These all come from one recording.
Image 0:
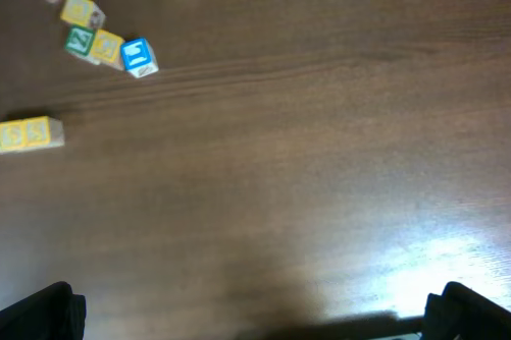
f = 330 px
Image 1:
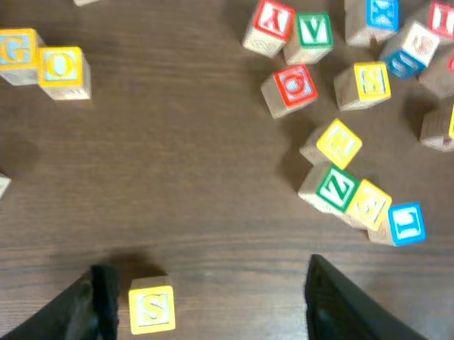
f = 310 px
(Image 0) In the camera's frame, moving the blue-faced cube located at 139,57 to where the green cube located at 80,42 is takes 7.0 centimeters left, 1.9 centimeters up and 0.3 centimeters forward.
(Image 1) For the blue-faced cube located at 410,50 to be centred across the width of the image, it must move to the left.
